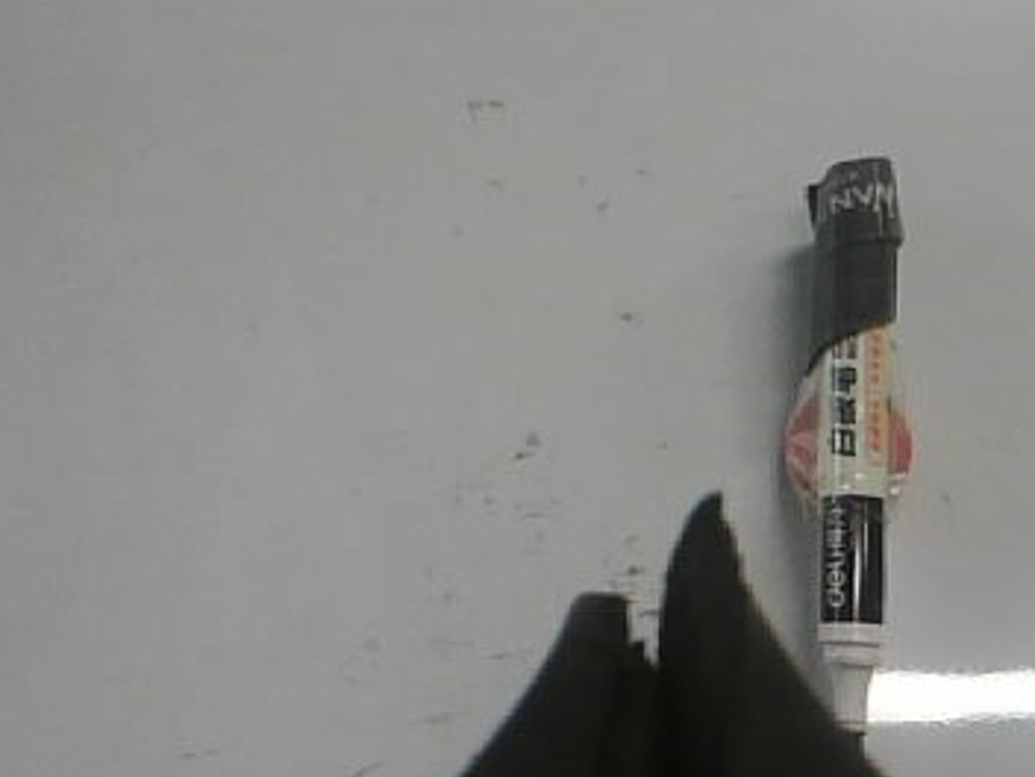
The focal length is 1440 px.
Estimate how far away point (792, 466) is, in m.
0.336
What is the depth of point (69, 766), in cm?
33.6
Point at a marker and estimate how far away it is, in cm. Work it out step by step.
Position in the image: (848, 431)
Opposite edges: (786, 445), (910, 445)
Size in pixels = 910 − 786 = 124 px
Actual size ≈ 2.9 cm
Distance = focal length × actual size / size in pixels = 1440 × 2.9 / 124 = 33.7 cm
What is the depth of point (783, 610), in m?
0.340
